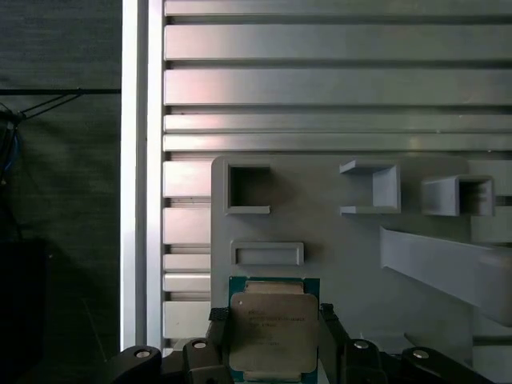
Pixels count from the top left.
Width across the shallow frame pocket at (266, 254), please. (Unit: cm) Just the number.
1.9
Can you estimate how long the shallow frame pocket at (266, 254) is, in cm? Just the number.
5.5
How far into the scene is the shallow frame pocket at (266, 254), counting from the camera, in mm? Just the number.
254
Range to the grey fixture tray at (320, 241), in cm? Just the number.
26.3
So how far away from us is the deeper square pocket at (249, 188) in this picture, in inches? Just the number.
10.4
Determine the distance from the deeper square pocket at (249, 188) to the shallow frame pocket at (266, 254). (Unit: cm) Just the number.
5.6
